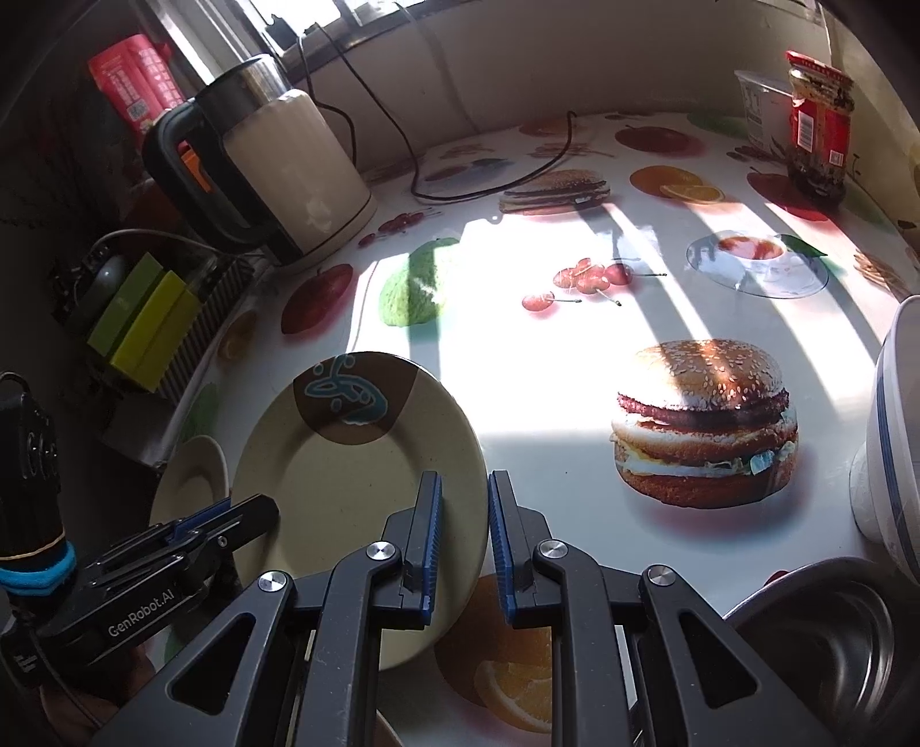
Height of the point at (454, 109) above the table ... 0.045 m
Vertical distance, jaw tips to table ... 0.026 m
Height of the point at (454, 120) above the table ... 0.029 m
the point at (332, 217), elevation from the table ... 0.031 m
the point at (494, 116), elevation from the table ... 0.018 m
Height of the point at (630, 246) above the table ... 0.000 m
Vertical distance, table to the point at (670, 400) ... 0.000 m
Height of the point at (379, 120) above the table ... 0.071 m
